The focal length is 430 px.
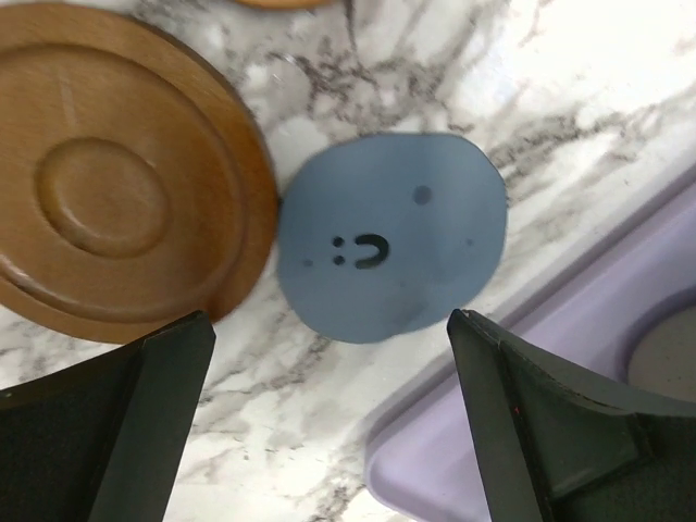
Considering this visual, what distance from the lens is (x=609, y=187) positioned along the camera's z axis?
0.501 feet

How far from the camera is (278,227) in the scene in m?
0.150

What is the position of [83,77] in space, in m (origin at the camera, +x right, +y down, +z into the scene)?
(-0.074, -0.052, 0.116)

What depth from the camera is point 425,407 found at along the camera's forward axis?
186mm

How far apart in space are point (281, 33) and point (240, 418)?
0.523 ft

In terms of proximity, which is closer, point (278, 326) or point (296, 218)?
point (296, 218)

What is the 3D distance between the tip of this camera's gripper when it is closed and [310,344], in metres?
0.034

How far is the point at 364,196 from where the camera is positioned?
146mm

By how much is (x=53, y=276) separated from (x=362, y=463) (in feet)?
0.536

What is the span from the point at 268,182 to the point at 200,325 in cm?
5.1

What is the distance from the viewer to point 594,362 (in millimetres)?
191

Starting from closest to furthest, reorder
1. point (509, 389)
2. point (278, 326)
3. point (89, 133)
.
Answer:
point (509, 389), point (89, 133), point (278, 326)

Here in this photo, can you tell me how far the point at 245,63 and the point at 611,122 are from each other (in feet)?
0.394

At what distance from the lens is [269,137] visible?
0.136 metres

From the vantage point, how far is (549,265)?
0.167 m

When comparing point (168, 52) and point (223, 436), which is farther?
point (223, 436)

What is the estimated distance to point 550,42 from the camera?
0.420 feet

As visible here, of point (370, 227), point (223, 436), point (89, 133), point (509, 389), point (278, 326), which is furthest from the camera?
point (223, 436)

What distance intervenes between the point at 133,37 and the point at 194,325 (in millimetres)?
81

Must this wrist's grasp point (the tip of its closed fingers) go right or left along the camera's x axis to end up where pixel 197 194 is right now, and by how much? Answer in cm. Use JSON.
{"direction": "left", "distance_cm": 4.2}

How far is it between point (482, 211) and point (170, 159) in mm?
106

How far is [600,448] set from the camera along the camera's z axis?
6.2 centimetres

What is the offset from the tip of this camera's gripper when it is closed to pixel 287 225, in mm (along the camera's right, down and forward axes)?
(-15, -33, 1)

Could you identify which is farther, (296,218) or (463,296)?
(463,296)

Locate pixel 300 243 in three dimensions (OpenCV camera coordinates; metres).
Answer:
(-0.018, -0.008, 0.153)

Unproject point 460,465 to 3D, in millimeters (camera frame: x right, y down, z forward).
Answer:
(56, 104, 220)

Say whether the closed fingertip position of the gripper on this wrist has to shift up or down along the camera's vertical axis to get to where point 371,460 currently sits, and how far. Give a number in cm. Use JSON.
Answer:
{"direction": "down", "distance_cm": 7.1}
